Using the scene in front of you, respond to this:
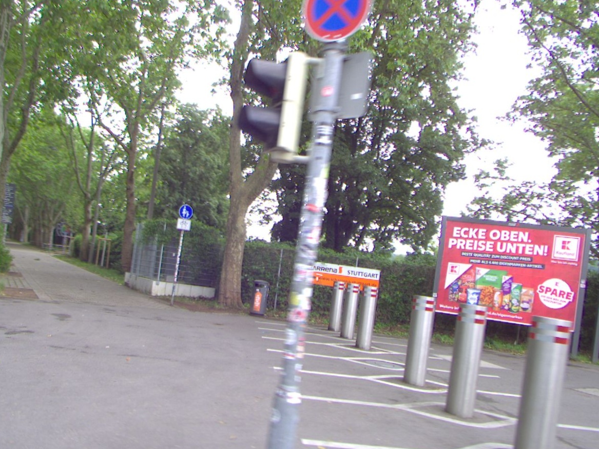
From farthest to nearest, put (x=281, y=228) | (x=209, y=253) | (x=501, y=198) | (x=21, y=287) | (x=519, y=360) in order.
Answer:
1. (x=501, y=198)
2. (x=281, y=228)
3. (x=209, y=253)
4. (x=21, y=287)
5. (x=519, y=360)

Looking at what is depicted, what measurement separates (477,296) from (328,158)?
1298 cm

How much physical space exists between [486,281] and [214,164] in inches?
1530

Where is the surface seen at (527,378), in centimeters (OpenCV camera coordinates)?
(414, 272, 955)

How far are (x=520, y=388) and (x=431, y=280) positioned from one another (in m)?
7.95

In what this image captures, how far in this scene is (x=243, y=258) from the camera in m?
16.4

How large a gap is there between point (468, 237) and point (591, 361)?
174 inches

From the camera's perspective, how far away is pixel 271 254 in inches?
676

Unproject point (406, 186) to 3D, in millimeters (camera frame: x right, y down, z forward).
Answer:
(5263, -1798, 26137)

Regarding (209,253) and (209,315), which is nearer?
(209,315)

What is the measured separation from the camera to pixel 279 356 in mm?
8295

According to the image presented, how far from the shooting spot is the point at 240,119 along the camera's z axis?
3.14 meters

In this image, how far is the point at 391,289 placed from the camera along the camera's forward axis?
54.2ft

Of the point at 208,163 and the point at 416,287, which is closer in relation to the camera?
the point at 416,287

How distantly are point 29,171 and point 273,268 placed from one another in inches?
2062

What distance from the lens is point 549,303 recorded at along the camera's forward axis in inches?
573

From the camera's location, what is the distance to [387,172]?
24464mm

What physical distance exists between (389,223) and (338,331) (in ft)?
64.6

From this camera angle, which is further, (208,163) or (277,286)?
(208,163)

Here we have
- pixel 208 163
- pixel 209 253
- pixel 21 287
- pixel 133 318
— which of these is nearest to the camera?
pixel 133 318

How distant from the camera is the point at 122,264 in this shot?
27959mm

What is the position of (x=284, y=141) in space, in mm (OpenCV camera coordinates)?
(-99, -466, 3020)

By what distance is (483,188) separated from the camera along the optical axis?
38.2m
